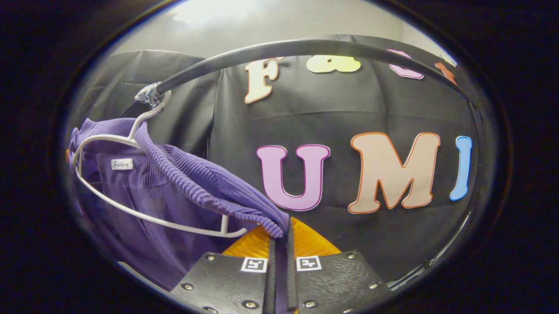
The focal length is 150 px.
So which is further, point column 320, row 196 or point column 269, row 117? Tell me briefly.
Probably point column 269, row 117.
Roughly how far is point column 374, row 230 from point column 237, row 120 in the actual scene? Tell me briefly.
Looks like 82.9 cm.
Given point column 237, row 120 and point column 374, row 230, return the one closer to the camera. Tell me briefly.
Point column 374, row 230.
